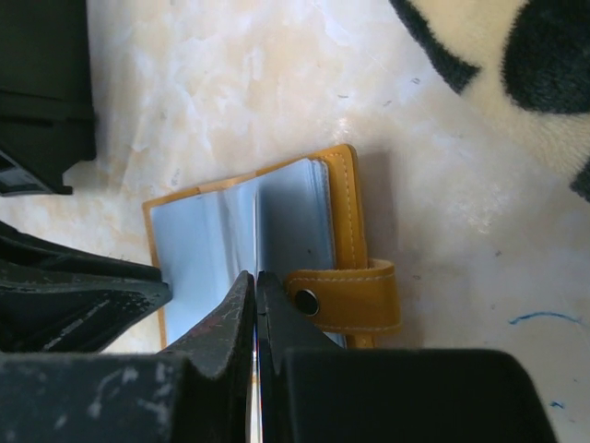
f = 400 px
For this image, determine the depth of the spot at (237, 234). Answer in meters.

0.194 m

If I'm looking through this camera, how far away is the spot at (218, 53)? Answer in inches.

8.0 in

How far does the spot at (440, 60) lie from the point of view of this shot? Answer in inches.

4.6 in

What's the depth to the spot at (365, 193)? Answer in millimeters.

161 mm

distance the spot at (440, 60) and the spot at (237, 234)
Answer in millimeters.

117 mm

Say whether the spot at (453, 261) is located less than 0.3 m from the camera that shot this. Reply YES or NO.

YES

